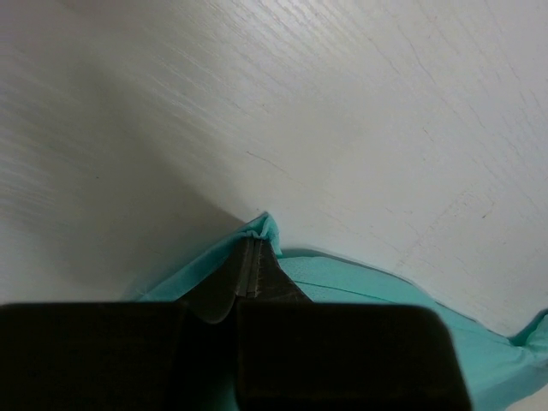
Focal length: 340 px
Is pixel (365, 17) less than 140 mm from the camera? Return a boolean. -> True
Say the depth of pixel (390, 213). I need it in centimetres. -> Looks like 16.8 cm.
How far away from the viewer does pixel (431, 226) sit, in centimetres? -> Maybe 18.4 cm.
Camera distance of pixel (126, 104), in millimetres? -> Maybe 103 mm.
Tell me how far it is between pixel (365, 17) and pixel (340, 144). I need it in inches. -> approx 1.8 in
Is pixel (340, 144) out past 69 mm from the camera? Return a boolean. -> True
